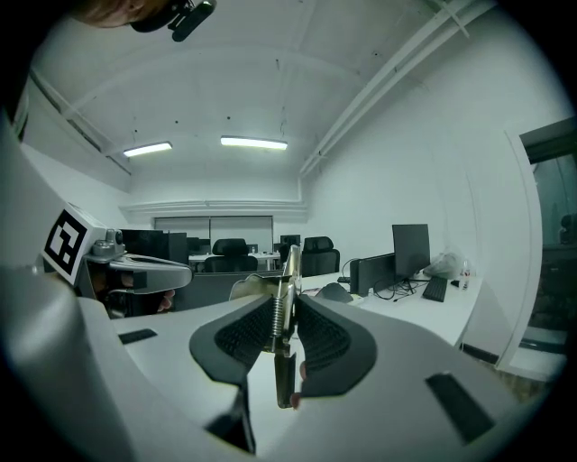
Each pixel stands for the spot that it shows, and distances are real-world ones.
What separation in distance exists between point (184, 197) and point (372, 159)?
13.911ft

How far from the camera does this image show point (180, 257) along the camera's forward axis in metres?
0.59

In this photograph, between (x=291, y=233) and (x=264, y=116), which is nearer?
(x=264, y=116)

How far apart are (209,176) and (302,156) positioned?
2565 mm

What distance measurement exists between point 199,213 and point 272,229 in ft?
6.93

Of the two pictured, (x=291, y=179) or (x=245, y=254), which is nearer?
(x=245, y=254)

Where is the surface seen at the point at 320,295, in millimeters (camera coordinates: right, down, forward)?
(184, 399, 748)

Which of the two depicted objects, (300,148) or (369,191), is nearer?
(369,191)

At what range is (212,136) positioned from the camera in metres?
2.42

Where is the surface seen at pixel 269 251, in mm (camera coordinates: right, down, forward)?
(-590, 665, 3877)

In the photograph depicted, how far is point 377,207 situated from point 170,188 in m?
4.69

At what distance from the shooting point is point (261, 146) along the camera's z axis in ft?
7.38

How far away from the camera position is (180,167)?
2.98 meters

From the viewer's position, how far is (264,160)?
11.463ft

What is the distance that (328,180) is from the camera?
9.679ft

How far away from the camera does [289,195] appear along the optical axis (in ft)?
12.38

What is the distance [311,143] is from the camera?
9.613ft
